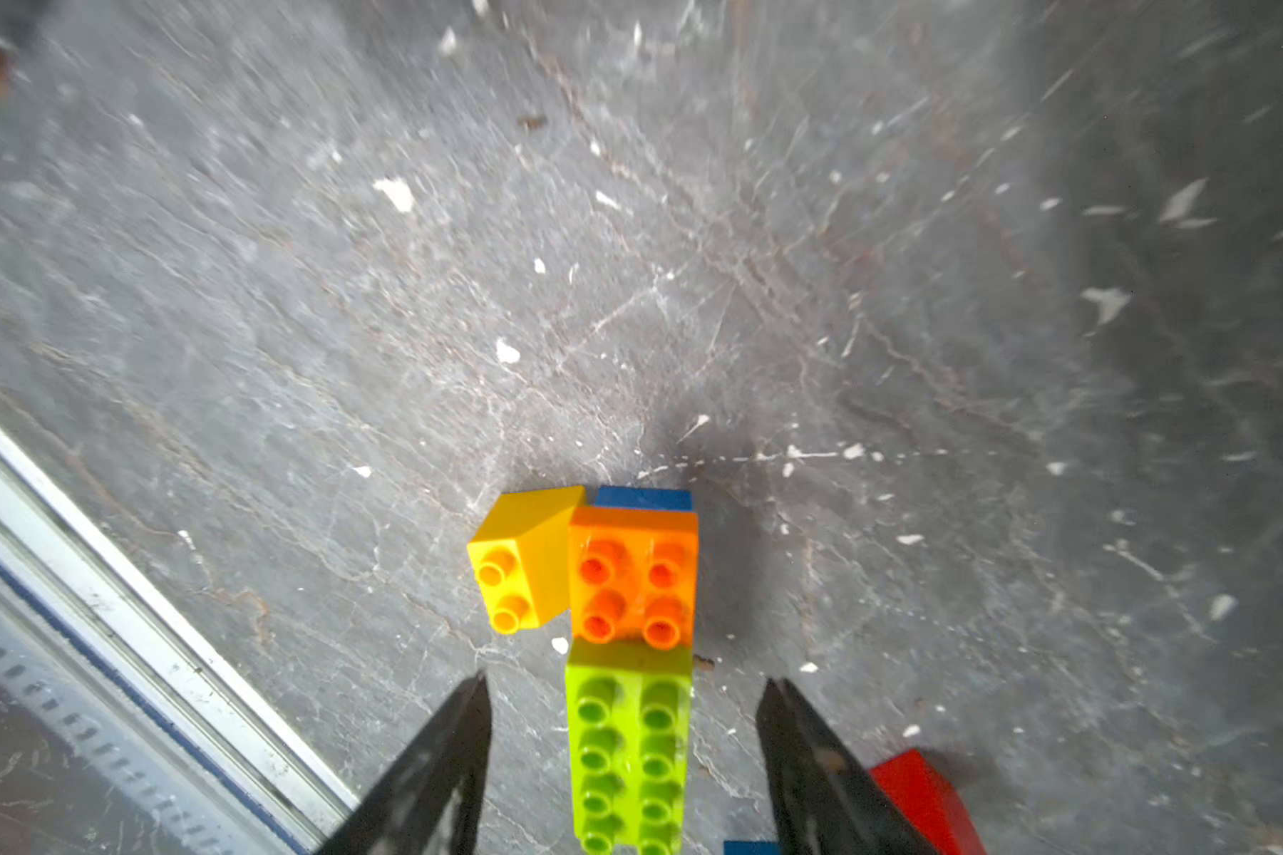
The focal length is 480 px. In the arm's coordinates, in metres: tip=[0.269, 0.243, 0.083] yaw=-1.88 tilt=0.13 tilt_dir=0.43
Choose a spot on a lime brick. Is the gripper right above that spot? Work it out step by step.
Lime brick: at (628, 749)
Spot straight below the gripper: (644, 608)
Offset right in the picture ≈ -0.004 m
Offset up in the picture ≈ -0.038 m
Picture right, in the arm's axes = (cos(yaw), sin(yaw)) = (cos(-1.88), sin(-1.88)) = (-0.304, -0.953)
Picture up, in the arm's axes = (-sin(yaw), cos(yaw)) = (0.953, -0.304)
Move = offset right × picture right + offset up × picture up = -0.004 × (-0.304, -0.953) + (-0.038) × (0.953, -0.304) = (-0.035, 0.015) m
Target = tip + move = (0.269, 0.243) + (-0.035, 0.015) = (0.234, 0.258) m
Length of the move = √((-0.035)² + 0.015²) = 0.038 m
Lined up (within 0.02 m)? 0.038 ≥ 0.02, so no
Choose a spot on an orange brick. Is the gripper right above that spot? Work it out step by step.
Orange brick: at (631, 582)
Spot straight below the gripper: (644, 608)
Offset right in the picture ≈ -0.004 m
Offset up in the picture ≈ 0.006 m
Picture right, in the arm's axes = (cos(yaw), sin(yaw)) = (cos(-1.88), sin(-1.88)) = (-0.304, -0.953)
Picture up, in the arm's axes = (-sin(yaw), cos(yaw)) = (0.953, -0.304)
Move = offset right × picture right + offset up × picture up = -0.004 × (-0.304, -0.953) + 0.006 × (0.953, -0.304) = (0.007, 0.002) m
Target = tip + move = (0.269, 0.243) + (0.007, 0.002) = (0.276, 0.245) m
Length of the move = √(0.007² + 0.002²) = 0.007 m
Lined up (within 0.02 m)? 0.007 < 0.02, so yes
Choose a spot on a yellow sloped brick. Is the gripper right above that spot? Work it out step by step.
Yellow sloped brick: at (527, 556)
Spot straight below the gripper: (644, 608)
Offset right in the picture ≈ -0.038 m
Offset up in the picture ≈ -0.005 m (measured parallel to the ground, though from here the point appears above the landing spot)
Picture right, in the arm's axes = (cos(yaw), sin(yaw)) = (cos(-1.88), sin(-1.88)) = (-0.304, -0.953)
Picture up, in the arm's axes = (-sin(yaw), cos(yaw)) = (0.953, -0.304)
Move = offset right × picture right + offset up × picture up = -0.038 × (-0.304, -0.953) + (-0.005) × (0.953, -0.304) = (0.007, 0.038) m
Target = tip + move = (0.269, 0.243) + (0.007, 0.038) = (0.276, 0.281) m
Length of the move = √(0.007² + 0.038²) = 0.039 m
Lined up (within 0.02 m)? 0.039 ≥ 0.02, so no
